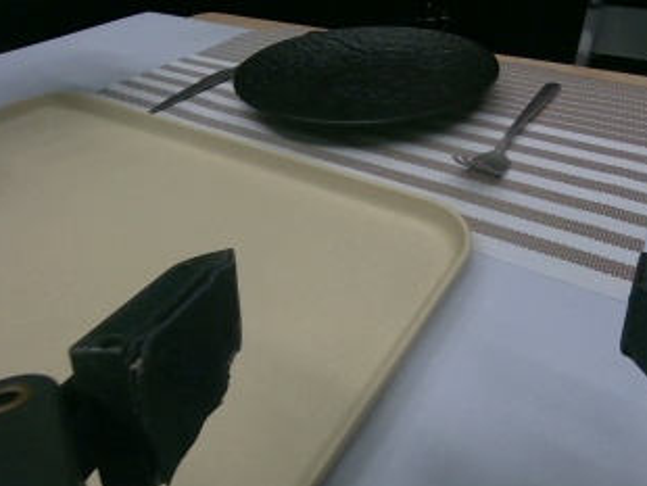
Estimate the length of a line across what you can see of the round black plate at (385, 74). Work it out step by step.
True size ≈ 20.0 cm
Edge pixels: (236, 76), (495, 76)
Apparent size = 495 - 236 = 259 px
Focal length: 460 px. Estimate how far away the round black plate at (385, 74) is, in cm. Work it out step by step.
Distance = focal length · true size / apparent size = 460 · 20.0 / 259 = 35.5 cm
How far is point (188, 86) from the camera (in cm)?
40.3
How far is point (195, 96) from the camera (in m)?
0.383
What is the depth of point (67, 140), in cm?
32.5
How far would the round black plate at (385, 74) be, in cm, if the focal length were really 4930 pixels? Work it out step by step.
Distance = focal length · true size / apparent size = 4930 · 20.0 / 259 = 380.7 cm
